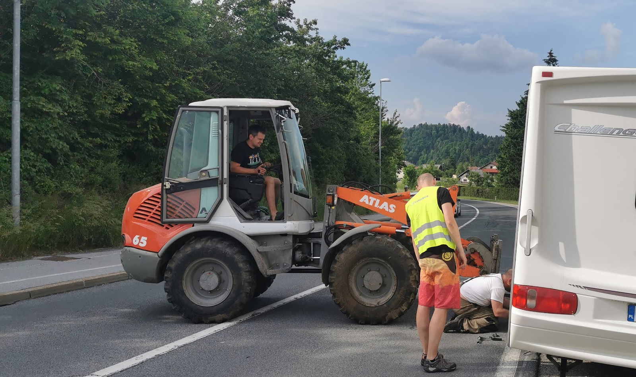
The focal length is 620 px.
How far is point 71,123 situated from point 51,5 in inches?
138

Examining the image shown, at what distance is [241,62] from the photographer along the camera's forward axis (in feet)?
86.9

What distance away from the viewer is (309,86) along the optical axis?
32.4 metres

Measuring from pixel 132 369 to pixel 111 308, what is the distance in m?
3.14

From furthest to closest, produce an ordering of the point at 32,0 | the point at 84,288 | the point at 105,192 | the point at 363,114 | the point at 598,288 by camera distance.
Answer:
the point at 363,114
the point at 105,192
the point at 32,0
the point at 84,288
the point at 598,288

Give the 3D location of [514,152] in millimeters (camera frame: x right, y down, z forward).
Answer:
(22160, -4047, 69250)

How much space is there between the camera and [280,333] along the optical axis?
6.67 meters

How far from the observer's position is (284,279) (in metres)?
10.7

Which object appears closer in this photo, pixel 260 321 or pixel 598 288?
pixel 598 288

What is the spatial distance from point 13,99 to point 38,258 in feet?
11.8

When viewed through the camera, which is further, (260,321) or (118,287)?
(118,287)

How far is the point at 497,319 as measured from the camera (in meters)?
6.83

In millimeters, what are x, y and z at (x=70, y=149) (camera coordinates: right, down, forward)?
(-7118, -1140, 17734)

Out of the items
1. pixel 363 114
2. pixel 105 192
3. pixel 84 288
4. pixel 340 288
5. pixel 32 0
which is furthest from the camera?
pixel 363 114

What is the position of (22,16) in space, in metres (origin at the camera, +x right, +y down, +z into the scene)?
(-7.50, -4.38, 15.62)

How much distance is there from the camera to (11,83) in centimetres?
1532

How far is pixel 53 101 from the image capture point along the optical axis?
1595cm

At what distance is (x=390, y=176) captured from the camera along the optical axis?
60.5 m

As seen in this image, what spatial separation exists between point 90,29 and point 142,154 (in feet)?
17.0

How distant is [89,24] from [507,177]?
210 feet

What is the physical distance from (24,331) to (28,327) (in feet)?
0.64

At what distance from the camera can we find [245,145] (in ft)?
25.0

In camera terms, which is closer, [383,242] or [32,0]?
[383,242]
